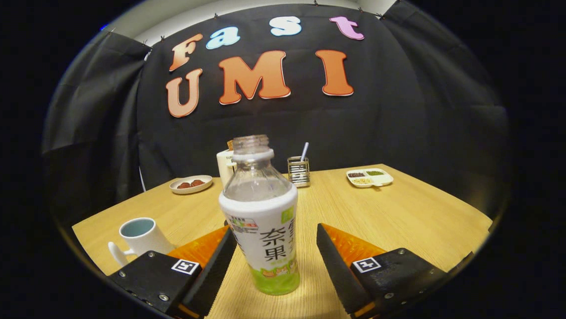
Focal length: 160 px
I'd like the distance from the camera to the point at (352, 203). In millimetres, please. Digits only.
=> 340
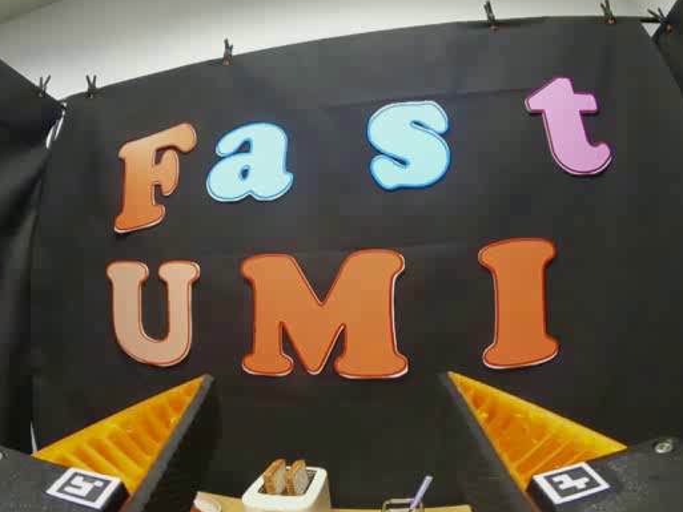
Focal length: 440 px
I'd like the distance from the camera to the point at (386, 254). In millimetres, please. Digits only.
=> 853
